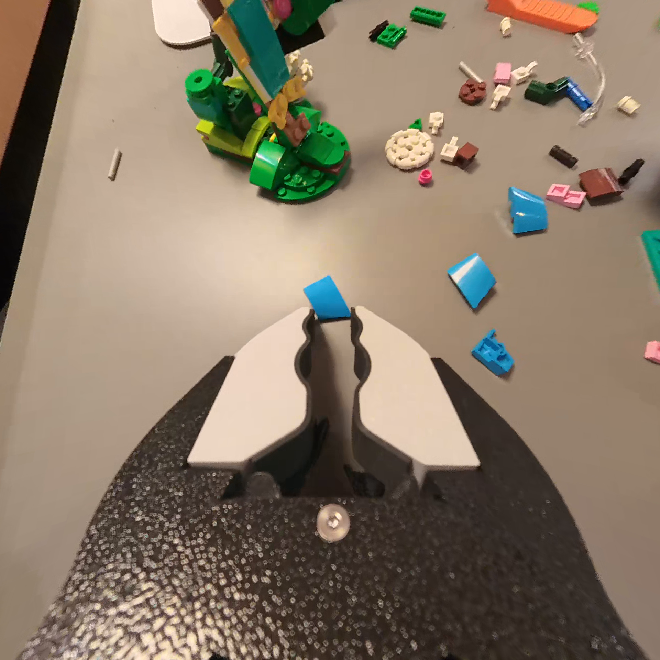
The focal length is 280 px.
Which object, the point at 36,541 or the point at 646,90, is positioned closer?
the point at 36,541

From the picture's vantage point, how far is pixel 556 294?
139mm

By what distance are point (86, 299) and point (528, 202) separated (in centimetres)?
25.6

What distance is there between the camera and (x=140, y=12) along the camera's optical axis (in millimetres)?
241

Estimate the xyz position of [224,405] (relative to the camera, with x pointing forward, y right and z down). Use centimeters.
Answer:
(7.7, -2.9, 2.1)

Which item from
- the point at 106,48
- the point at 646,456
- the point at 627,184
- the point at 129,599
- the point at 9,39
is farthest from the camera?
the point at 106,48

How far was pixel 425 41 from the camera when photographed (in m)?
0.197

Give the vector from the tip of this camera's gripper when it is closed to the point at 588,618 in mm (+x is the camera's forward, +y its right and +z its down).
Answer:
(-101, 39, 54)

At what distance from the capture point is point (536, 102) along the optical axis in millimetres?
172

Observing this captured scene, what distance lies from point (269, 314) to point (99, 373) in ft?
0.326

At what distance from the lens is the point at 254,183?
6.58 inches

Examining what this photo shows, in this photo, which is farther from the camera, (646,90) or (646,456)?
(646,90)

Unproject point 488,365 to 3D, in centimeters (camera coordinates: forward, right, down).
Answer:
(13.1, 7.5, 1.7)

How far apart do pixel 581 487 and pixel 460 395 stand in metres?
0.089

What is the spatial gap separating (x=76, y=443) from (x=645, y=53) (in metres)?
0.404

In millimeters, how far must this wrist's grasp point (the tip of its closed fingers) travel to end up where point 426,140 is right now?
123

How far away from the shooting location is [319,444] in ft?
0.430

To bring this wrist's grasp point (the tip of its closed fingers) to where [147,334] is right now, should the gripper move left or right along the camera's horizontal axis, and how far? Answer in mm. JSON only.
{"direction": "left", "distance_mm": 103}

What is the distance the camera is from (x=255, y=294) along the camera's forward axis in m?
0.156

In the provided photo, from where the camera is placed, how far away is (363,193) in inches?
6.60

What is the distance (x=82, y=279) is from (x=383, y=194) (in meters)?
0.192

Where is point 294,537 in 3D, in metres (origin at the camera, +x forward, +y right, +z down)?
(0.047, -0.006, 0.036)

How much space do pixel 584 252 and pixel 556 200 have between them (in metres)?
0.033

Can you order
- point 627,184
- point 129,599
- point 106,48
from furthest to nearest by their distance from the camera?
point 106,48
point 627,184
point 129,599

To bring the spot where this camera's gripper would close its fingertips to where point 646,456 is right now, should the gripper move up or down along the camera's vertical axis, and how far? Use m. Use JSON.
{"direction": "down", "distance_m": 0.062}

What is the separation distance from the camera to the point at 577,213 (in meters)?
0.150

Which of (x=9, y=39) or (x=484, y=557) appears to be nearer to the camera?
(x=484, y=557)
